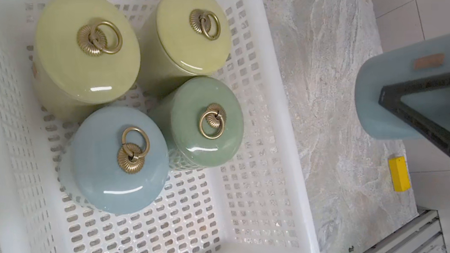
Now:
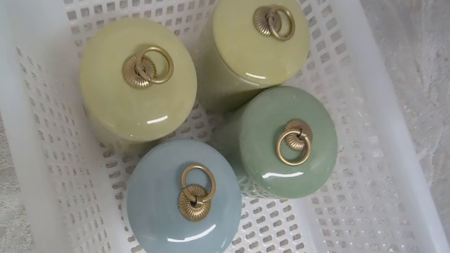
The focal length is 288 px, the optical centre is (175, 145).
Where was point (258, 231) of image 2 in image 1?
[179, 201]
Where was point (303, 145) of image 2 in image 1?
[219, 124]
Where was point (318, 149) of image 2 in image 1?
[230, 132]
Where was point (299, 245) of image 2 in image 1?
[210, 215]
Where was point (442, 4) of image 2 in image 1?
[327, 41]
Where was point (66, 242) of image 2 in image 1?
[12, 180]
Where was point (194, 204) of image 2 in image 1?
[131, 159]
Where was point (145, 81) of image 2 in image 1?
[97, 49]
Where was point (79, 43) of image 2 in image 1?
[29, 7]
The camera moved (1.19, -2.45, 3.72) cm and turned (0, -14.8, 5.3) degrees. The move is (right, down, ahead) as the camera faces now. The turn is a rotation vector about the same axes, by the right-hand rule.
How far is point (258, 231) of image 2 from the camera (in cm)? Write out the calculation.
Same point in image 1: (179, 201)
Lens distortion: small, but non-square pixels can throw off triangulation
Depth ≈ 28.9 cm
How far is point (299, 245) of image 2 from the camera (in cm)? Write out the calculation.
Same point in image 1: (210, 215)
Lens distortion: small, but non-square pixels can throw off triangulation
Depth ≈ 30.1 cm
